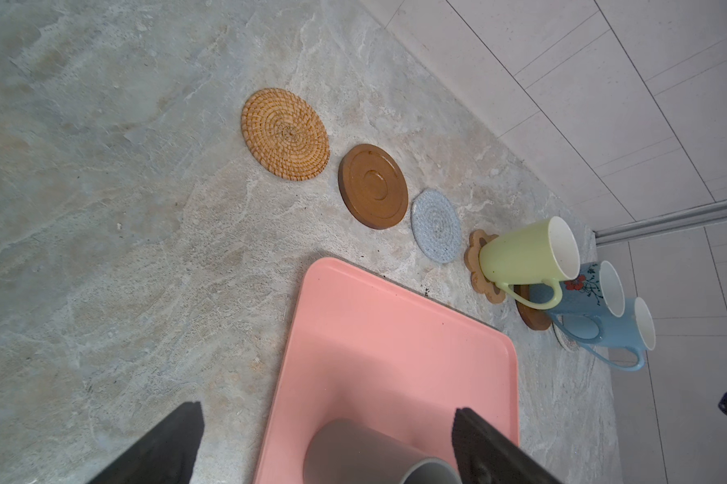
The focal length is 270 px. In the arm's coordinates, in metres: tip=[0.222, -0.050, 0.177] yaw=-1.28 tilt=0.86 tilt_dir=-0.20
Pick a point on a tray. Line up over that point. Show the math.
Tray: at (388, 359)
Going straight down, the gripper lands at: (228, 371)
Offset right in the image ≈ 0.181 m
Offset up in the image ≈ 0.003 m
Image right, in the arm's axes = (cos(yaw), sin(yaw)) = (cos(-1.28), sin(-1.28)) = (0.287, -0.958)
Image up, in the arm's axes = (-sin(yaw), cos(yaw)) = (0.958, 0.287)
Move = offset right · image right + offset up · image up = 0.181 · (0.287, -0.958) + 0.003 · (0.958, 0.287) = (0.055, -0.173) m
Target = tip + move = (0.222, -0.050) + (0.055, -0.173) = (0.277, -0.223) m
Length of the move = √(0.055² + (-0.173)²) = 0.182 m
Lined up before the move (within 0.02 m)? 0.182 ≥ 0.02, so no
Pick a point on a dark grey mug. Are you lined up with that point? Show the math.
Dark grey mug: at (353, 456)
Going straight down, the gripper lands at: (228, 371)
Offset right in the image ≈ 0.088 m
Offset up in the image ≈ -0.058 m
Image right, in the arm's axes = (cos(yaw), sin(yaw)) = (cos(-1.28), sin(-1.28)) = (0.287, -0.958)
Image up, in the arm's axes = (-sin(yaw), cos(yaw)) = (0.958, 0.287)
Move = offset right · image right + offset up · image up = 0.088 · (0.287, -0.958) + (-0.058) · (0.958, 0.287) = (-0.030, -0.101) m
Target = tip + move = (0.222, -0.050) + (-0.030, -0.101) = (0.192, -0.151) m
Length of the move = √((-0.030)² + (-0.101)²) = 0.105 m
Lined up (within 0.02 m)? 0.105 ≥ 0.02, so no
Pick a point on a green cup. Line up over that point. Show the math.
Green cup: at (535, 255)
Going straight down, the gripper lands at: (228, 371)
Offset right in the image ≈ 0.384 m
Offset up in the image ≈ 0.131 m
Image right, in the arm's axes = (cos(yaw), sin(yaw)) = (cos(-1.28), sin(-1.28)) = (0.287, -0.958)
Image up, in the arm's axes = (-sin(yaw), cos(yaw)) = (0.958, 0.287)
Move = offset right · image right + offset up · image up = 0.384 · (0.287, -0.958) + 0.131 · (0.958, 0.287) = (0.236, -0.330) m
Target = tip + move = (0.222, -0.050) + (0.236, -0.330) = (0.458, -0.380) m
Length of the move = √(0.236² + (-0.330)²) = 0.406 m
Lined up before the move (within 0.02 m)? 0.406 ≥ 0.02, so no
